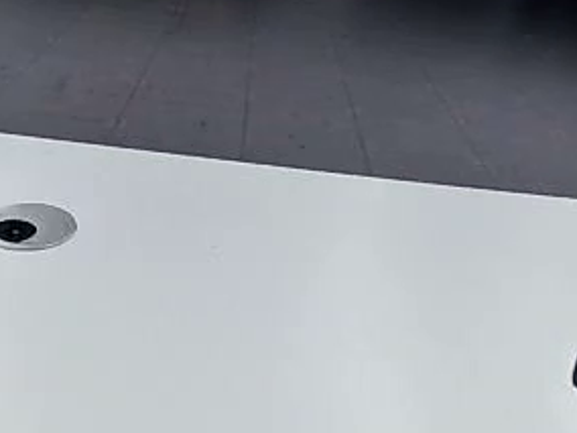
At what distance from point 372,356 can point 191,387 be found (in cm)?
9.9

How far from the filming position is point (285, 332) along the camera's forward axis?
1.089 feet

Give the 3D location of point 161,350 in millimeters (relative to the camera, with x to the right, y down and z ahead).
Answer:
(-65, 68, 308)

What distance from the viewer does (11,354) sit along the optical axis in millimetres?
296

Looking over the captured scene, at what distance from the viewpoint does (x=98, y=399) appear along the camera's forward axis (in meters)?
0.277

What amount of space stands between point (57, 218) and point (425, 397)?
10.16 inches

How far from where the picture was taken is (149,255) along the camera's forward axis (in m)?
0.377

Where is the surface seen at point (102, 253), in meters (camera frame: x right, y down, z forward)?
(-0.113, 0.022, 0.374)

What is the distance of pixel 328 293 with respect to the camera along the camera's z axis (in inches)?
14.43

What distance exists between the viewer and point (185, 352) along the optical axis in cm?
30.9

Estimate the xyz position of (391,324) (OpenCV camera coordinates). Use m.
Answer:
(0.059, 0.062, 0.349)

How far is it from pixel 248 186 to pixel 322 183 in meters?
0.058

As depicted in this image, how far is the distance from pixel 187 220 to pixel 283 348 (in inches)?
5.34

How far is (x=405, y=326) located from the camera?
349 millimetres

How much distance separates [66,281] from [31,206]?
80mm

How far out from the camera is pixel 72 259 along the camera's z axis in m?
0.373

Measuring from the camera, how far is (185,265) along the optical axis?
373mm
